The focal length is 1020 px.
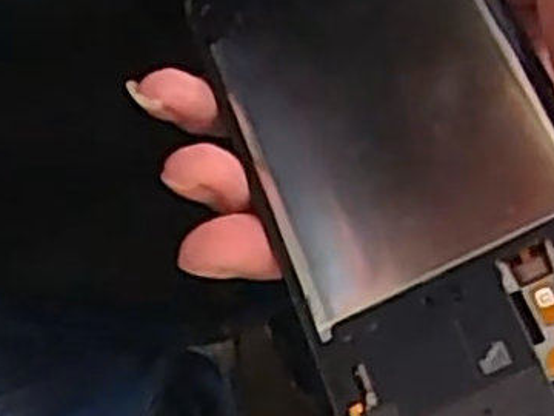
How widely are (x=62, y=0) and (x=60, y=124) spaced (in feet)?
0.180

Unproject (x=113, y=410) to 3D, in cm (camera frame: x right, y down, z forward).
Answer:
(-9.0, 11.2, 55.8)

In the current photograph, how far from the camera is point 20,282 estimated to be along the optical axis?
0.478 meters

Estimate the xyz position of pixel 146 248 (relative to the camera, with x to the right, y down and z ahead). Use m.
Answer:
(-0.059, 0.019, 0.466)

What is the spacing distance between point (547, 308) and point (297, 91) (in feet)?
0.285

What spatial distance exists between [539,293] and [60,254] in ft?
0.974

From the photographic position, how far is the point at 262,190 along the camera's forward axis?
0.253 m

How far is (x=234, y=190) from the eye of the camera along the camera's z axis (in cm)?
25.3

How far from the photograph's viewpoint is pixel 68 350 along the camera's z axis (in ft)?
1.757

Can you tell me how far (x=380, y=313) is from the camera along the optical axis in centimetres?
22.6

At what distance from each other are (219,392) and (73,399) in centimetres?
33.7

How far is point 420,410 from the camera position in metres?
0.213

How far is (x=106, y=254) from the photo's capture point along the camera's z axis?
0.470 meters

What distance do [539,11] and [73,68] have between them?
0.193 metres

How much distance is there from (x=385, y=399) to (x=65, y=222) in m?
0.265

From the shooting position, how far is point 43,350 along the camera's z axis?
532mm

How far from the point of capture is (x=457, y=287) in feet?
0.732

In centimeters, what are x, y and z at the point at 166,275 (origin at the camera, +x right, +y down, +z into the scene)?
(-5.2, 3.2, 48.4)
